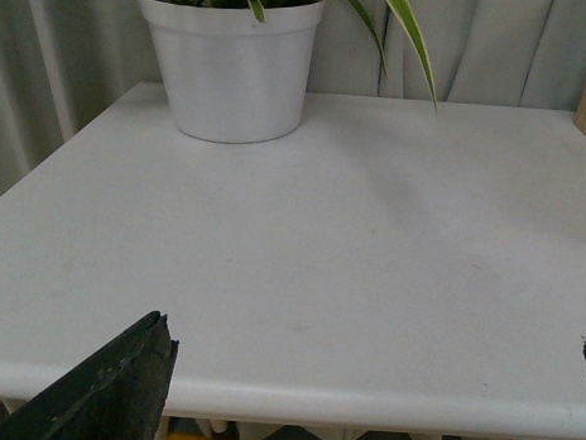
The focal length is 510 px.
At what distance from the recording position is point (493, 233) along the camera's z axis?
394 mm

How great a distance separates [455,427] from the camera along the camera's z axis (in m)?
0.250

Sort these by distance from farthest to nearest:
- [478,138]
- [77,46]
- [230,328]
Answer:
[77,46] → [478,138] → [230,328]

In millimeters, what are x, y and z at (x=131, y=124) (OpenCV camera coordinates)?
(-174, -103, 563)

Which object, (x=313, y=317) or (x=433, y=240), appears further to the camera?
(x=433, y=240)

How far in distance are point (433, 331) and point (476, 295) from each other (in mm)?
52

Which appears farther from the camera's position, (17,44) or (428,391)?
(17,44)

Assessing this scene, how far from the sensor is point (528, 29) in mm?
585

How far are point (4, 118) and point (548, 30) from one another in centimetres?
68.3

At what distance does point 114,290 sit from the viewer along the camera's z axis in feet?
1.080

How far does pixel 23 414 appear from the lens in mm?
71

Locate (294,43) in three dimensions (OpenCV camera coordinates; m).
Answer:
(0.002, -0.164, 0.475)

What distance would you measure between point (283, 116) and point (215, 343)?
29.7cm

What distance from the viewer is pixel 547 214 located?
0.422 meters

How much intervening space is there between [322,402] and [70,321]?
0.158m

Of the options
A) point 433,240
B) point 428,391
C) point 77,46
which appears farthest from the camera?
point 77,46

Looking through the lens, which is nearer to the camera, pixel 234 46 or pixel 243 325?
pixel 243 325

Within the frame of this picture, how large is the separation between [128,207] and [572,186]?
16.00 inches

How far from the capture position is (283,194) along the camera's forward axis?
440 mm

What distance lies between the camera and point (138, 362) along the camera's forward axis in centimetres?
8.6

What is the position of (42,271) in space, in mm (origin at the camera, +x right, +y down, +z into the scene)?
(-166, 34, 345)

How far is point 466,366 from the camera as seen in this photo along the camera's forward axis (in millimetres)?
274

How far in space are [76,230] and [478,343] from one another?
29.5 cm
